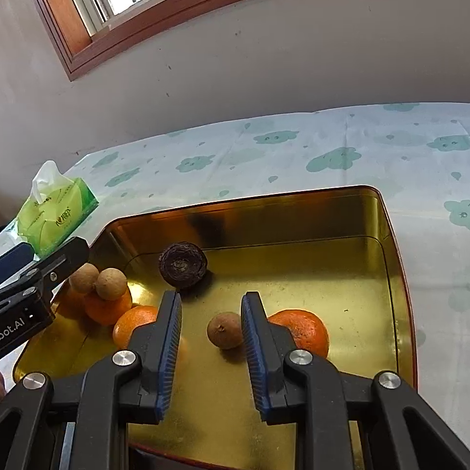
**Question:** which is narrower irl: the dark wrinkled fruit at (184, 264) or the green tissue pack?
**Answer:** The dark wrinkled fruit

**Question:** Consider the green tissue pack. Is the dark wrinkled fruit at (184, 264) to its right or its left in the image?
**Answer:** Right

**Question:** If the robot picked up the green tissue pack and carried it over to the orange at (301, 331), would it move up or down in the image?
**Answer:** Down

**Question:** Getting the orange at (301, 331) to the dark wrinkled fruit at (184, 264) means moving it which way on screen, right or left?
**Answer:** Left

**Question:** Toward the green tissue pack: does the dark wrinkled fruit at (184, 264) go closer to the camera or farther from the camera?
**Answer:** Farther

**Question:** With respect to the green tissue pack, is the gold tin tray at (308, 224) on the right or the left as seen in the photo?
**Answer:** Right

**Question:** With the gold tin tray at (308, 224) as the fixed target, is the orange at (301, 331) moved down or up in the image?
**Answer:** Up

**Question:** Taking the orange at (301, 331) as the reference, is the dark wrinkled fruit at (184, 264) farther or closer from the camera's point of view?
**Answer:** Farther

